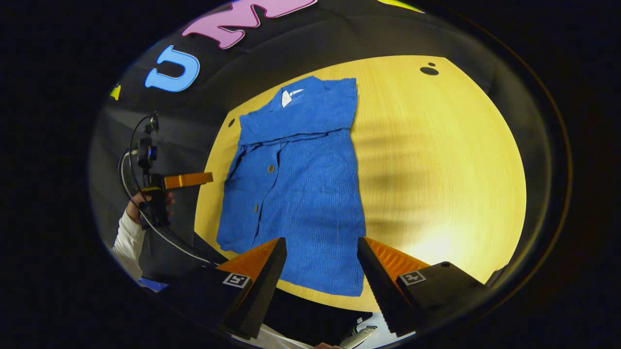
Input: Does the spot at pixel [269, 144] appear closer to the camera than the spot at pixel [387, 220] in this picture?
Output: no
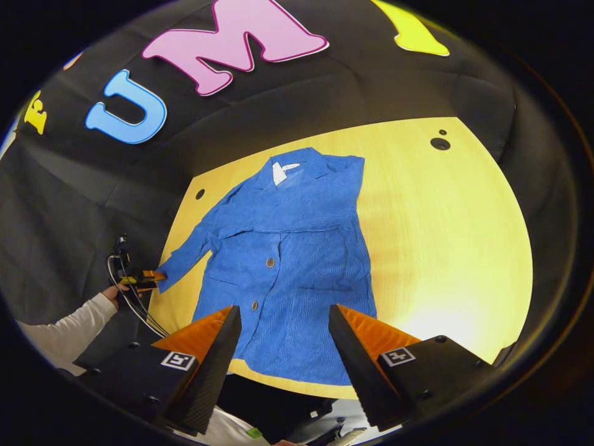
Input: Does the spot at pixel [404, 284] appear closer to the camera than the spot at pixel [214, 241] in this picture?
Output: yes
